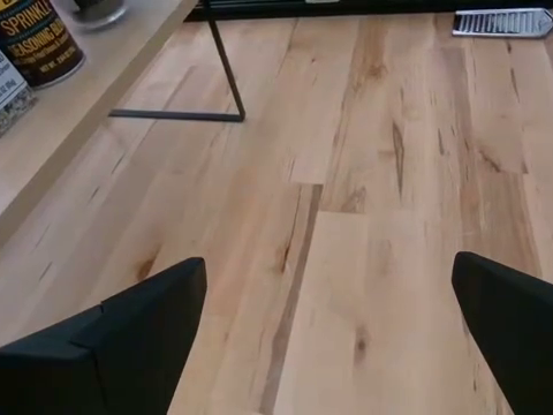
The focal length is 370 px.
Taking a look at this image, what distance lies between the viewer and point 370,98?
0.420 metres

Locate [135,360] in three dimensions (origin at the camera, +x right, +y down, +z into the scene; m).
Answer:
(-0.027, 0.029, 0.072)

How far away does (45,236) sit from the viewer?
0.374 m

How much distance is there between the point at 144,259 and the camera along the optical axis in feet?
1.097

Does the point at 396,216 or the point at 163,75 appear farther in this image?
the point at 163,75

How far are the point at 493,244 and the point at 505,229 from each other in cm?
1.8

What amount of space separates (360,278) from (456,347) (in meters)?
0.081

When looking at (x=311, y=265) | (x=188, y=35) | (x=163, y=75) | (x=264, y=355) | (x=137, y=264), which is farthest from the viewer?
(x=188, y=35)

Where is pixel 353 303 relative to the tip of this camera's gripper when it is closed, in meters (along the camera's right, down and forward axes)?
(0.041, 0.051, 0.165)

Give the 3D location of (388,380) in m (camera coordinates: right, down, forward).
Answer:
(0.073, 0.113, 0.237)

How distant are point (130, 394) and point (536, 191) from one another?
1.130ft

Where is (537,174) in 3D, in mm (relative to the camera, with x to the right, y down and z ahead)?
(230, -29, 314)

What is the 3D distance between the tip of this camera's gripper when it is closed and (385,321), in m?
0.176

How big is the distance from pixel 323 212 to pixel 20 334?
269 mm

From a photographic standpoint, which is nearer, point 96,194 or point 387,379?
point 387,379

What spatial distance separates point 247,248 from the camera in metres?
0.322

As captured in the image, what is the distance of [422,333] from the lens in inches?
9.91

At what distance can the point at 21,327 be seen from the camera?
0.314m

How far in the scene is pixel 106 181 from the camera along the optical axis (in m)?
0.409

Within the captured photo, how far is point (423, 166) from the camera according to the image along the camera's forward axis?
34.4 centimetres

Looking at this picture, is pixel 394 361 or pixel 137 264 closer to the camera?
pixel 394 361

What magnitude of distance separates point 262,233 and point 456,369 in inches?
7.11

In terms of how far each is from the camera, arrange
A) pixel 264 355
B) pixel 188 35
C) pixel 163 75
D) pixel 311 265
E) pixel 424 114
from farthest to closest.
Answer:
pixel 188 35 > pixel 163 75 > pixel 424 114 > pixel 311 265 > pixel 264 355

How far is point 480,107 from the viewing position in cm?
37.9

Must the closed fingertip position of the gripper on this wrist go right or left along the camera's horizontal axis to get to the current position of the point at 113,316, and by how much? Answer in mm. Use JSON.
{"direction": "left", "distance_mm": 46}

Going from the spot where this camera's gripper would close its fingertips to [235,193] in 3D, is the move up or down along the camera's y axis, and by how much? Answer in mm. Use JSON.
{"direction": "up", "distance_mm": 34}

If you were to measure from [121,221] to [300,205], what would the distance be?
0.570ft
